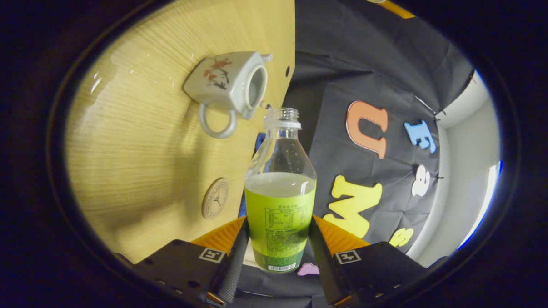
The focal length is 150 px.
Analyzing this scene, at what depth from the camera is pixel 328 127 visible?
0.67m

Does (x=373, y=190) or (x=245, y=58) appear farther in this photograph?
(x=373, y=190)

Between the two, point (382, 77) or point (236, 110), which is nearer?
point (236, 110)

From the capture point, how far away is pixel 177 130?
0.460 feet

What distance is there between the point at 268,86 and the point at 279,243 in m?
0.45

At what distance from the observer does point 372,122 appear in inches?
26.43

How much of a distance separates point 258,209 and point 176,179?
12.9 centimetres

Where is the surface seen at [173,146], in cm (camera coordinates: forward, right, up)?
(14.1, -11.7, 0.9)

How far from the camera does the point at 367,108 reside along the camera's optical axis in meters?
0.68

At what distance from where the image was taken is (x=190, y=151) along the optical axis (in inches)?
6.91

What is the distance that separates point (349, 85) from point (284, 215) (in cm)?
89.8

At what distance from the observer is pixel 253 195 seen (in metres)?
0.10

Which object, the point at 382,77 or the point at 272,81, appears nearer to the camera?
the point at 272,81

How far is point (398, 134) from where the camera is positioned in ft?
2.20

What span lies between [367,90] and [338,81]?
0.21 m

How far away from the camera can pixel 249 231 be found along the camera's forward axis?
0.12m

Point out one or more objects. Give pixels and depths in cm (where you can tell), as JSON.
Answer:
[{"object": "clear water bottle", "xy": [281, 186]}, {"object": "wooden table", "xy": [140, 141]}, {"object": "white teapot", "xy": [226, 84], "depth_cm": 10.1}, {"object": "round coaster", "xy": [215, 198]}]

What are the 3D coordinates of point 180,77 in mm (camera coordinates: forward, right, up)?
(106, -97, 88)
